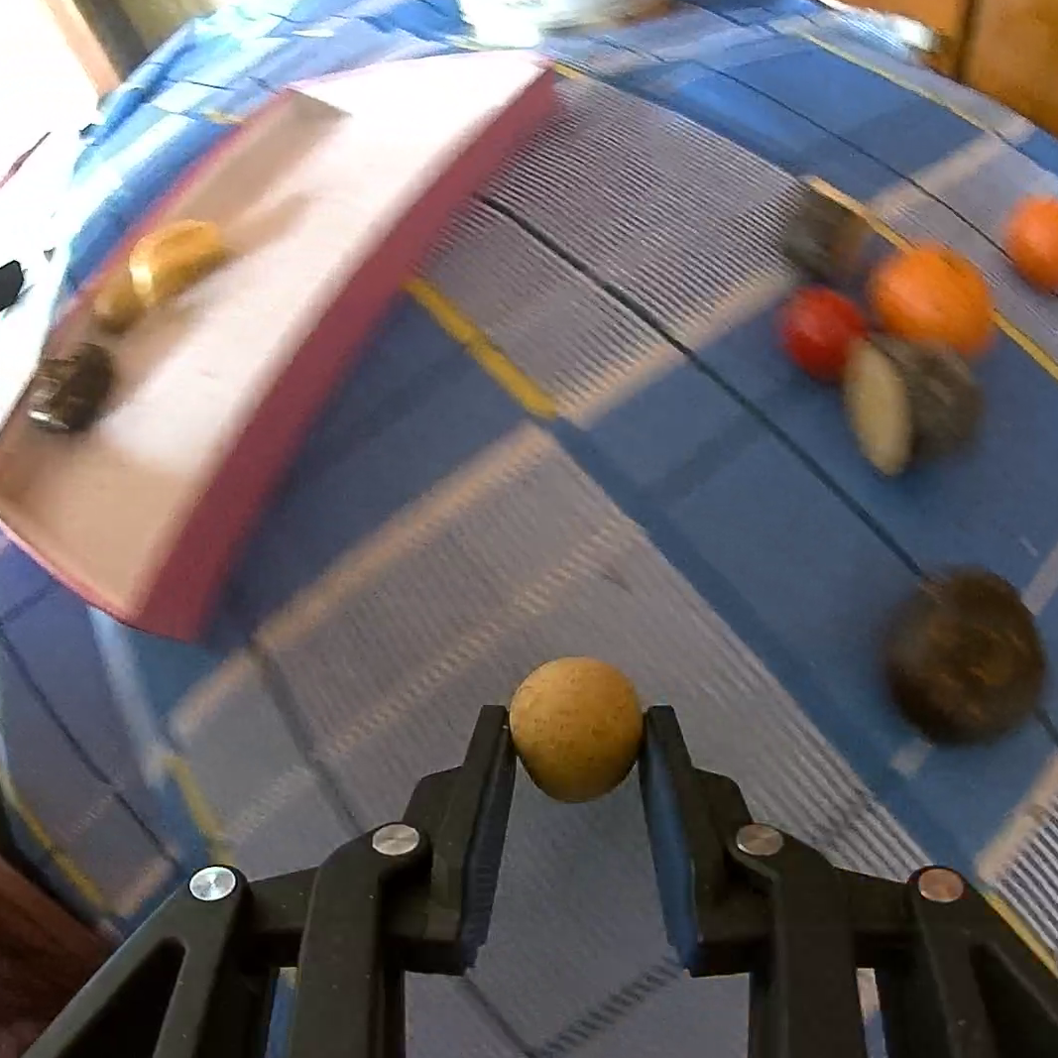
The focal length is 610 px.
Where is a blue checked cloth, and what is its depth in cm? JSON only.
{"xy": [689, 524], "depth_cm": 15.8}
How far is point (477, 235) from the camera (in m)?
0.207
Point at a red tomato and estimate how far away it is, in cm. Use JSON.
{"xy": [822, 322], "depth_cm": 15.4}
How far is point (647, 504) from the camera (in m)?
0.161
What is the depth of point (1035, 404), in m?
0.158
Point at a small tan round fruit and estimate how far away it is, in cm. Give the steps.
Pixel: (574, 711)
Edges: (576, 657), (576, 801)
Apparent span = 801 − 657 = 144 px
Actual span ≈ 2.7 cm
Depth = focal length × actual span ÷ apparent span = 610 × 2.7 ÷ 144 = 11.4 cm
